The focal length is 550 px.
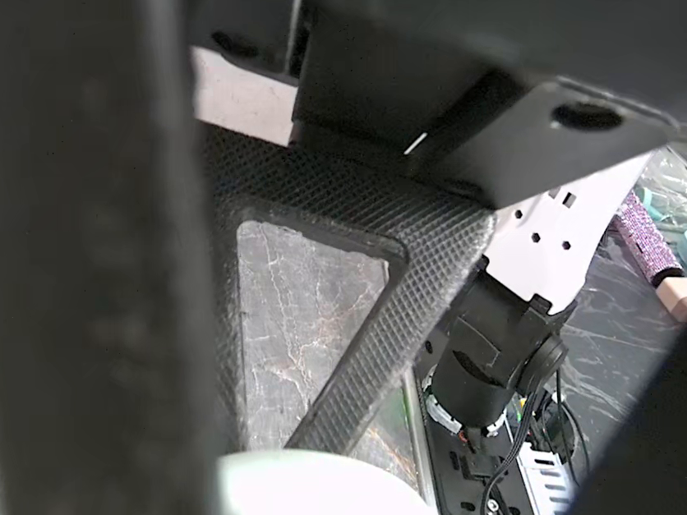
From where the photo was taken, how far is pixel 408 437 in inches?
18.22

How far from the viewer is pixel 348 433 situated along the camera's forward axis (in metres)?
0.110

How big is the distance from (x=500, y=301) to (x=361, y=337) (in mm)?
294

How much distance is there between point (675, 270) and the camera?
695 mm

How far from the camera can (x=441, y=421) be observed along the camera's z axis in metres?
0.468

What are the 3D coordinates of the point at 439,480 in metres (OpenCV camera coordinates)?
(0.071, 0.159, 0.434)

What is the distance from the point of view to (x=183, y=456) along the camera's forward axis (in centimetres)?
2.8

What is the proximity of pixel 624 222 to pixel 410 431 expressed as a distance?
0.452 metres

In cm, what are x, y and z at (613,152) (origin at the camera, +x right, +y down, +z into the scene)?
(3.8, -1.4, 8.2)

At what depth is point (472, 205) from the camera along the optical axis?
11.7 cm

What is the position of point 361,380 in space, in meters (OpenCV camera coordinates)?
(0.003, 0.023, 0.111)

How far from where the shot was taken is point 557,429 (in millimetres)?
504

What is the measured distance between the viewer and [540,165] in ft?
0.301

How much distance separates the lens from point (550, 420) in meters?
0.509
